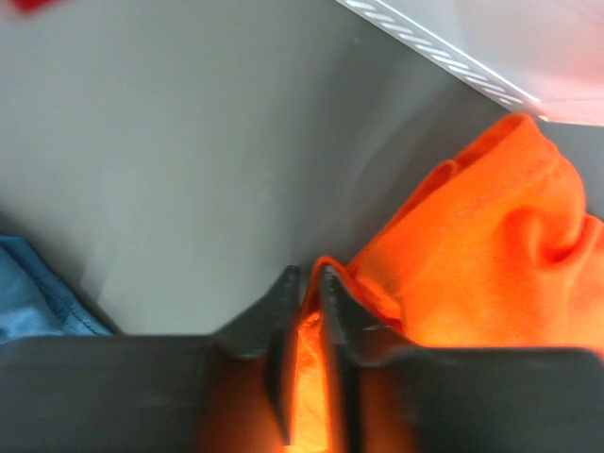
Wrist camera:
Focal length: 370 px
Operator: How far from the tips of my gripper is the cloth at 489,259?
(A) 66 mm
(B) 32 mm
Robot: A
